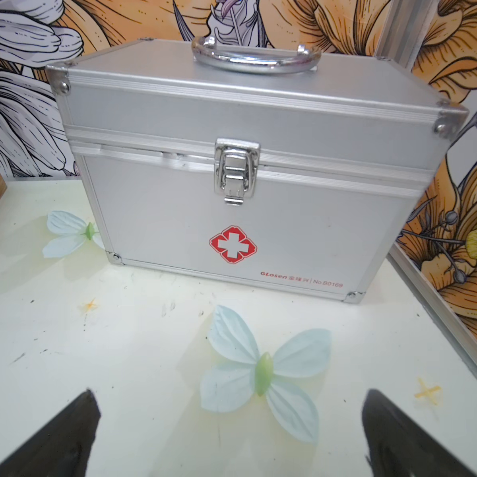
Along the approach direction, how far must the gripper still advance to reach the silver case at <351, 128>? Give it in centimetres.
about 11.1 cm

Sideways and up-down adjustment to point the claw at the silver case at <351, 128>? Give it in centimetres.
right by 7.2 cm, up by 7.7 cm

